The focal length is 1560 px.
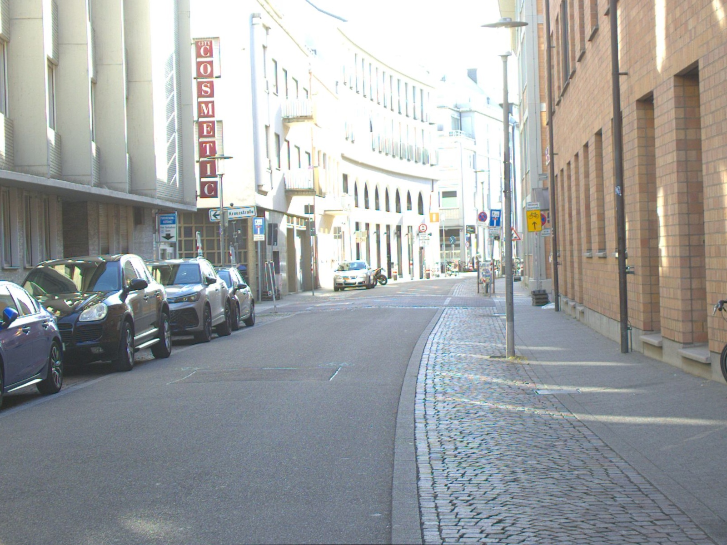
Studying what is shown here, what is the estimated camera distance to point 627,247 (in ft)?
81.5

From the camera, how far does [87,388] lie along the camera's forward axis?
19.0 m

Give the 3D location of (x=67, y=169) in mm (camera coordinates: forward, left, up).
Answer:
(31419, 5974, 2079)

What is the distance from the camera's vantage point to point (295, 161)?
66.0m

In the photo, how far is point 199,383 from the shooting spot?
18.6 meters

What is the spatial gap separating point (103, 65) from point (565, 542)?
2670 cm

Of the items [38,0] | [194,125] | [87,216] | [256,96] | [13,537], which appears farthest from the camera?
[256,96]

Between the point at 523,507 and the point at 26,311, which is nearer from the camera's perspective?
the point at 523,507

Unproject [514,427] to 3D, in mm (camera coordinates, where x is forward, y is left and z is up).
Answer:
(13502, -1309, -1337)

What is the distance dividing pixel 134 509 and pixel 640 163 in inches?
574

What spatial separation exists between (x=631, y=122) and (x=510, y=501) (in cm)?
1335

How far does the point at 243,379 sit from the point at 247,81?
131 feet

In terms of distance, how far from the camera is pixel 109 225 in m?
36.8

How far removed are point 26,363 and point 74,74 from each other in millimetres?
17156

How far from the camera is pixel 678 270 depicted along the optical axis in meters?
19.5

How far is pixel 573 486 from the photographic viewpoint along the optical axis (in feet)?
32.4

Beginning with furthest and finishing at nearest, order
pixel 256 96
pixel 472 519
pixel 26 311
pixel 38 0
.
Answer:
pixel 256 96 > pixel 38 0 > pixel 26 311 > pixel 472 519

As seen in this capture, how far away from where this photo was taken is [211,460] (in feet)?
37.7

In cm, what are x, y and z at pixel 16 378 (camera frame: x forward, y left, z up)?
(1641, 367, -111)

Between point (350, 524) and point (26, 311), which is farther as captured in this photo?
point (26, 311)

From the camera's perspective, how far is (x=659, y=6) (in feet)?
66.3

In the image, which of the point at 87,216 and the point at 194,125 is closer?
the point at 87,216

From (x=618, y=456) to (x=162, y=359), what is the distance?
44.1 ft
